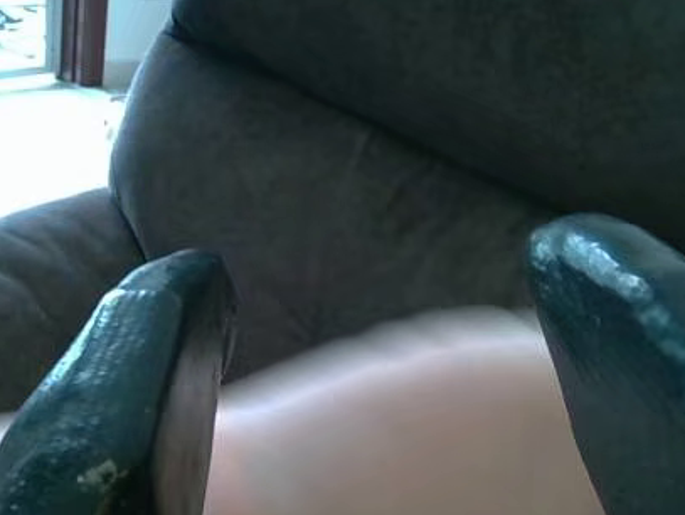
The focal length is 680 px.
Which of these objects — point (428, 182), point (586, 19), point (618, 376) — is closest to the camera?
point (618, 376)

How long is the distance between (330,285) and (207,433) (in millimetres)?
496

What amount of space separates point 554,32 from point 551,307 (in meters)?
0.452

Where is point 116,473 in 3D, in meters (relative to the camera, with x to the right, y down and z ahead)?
(-0.019, 0.018, 0.055)

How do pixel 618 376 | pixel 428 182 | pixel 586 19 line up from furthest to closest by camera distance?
pixel 428 182
pixel 586 19
pixel 618 376

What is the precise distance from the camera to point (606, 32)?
0.485 m

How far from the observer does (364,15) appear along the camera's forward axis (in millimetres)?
548

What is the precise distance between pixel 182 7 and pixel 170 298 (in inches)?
25.25

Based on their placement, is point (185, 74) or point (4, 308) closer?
point (4, 308)

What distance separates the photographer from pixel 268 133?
0.604 meters

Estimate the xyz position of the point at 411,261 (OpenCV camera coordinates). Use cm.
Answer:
(5.5, 0.3, 55.8)

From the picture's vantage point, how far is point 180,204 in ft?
2.025

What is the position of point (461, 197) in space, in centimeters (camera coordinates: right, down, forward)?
(9.4, -4.8, 55.7)

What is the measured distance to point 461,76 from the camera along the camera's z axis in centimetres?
52.6

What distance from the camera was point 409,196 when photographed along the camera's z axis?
0.567m

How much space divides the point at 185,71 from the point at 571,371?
620 millimetres

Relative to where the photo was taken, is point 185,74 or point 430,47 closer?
point 430,47

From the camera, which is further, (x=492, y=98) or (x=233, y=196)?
(x=233, y=196)

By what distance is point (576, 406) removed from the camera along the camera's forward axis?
0.087 metres

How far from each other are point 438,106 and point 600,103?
4.58 inches

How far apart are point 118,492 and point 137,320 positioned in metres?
0.020

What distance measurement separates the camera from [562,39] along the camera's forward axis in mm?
494

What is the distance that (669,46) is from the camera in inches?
18.63
